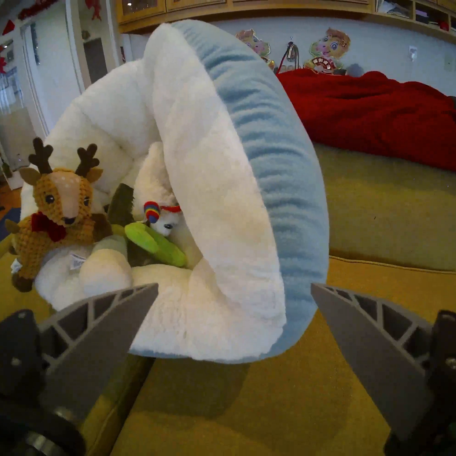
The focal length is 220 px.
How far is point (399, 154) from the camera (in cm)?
38.9
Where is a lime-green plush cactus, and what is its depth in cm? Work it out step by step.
Pixel: (156, 243)
Opposite edges: (127, 224), (185, 266)
Apparent size = √((185 − 127)² + (266 − 224)²) = 72 px
Physical size ≈ 10.8 cm
Depth = focal length × physical size / apparent size = 220 × 10.8 / 72 = 33.0 cm
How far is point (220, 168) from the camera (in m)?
0.17
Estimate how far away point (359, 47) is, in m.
1.30
